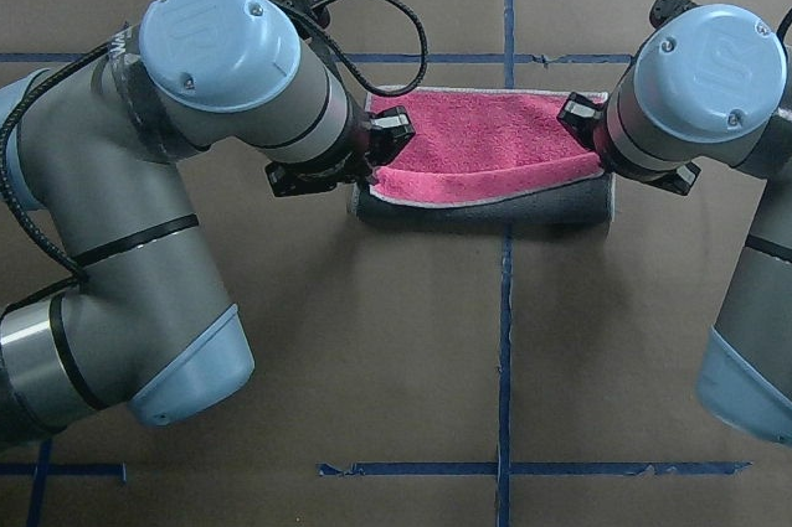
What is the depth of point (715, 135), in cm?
48.9
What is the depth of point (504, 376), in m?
0.785
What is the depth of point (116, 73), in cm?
49.2
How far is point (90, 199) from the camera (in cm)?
49.2
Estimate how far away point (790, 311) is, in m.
0.497
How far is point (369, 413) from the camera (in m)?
0.768
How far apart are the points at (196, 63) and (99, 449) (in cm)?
46.5
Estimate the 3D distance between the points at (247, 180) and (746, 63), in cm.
55.1
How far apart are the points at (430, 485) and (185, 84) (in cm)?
43.7
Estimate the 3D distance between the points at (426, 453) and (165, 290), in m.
0.340
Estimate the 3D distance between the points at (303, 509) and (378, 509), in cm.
6.3
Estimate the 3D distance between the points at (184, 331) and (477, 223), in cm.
36.4
